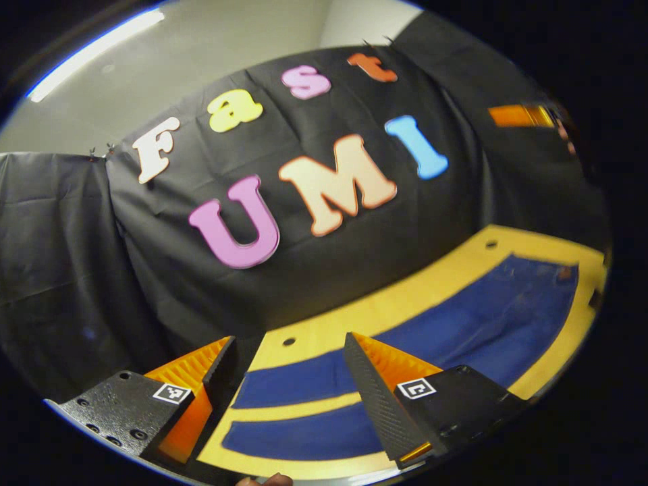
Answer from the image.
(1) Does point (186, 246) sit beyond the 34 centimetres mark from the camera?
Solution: yes
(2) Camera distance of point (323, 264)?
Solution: about 82.0 centimetres
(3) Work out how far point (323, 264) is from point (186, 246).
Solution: about 56.0 centimetres
